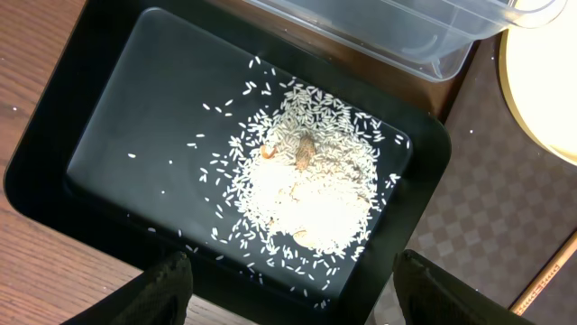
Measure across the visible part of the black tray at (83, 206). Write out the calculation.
Real size ~ 27.2 cm
Edge pixels: (53, 78), (403, 247)
Size in the image = sqrt((403 - 53)**2 + (247 - 78)**2) = 389 px
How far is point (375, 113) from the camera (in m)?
0.237
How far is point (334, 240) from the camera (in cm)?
24.4
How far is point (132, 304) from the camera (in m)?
0.065
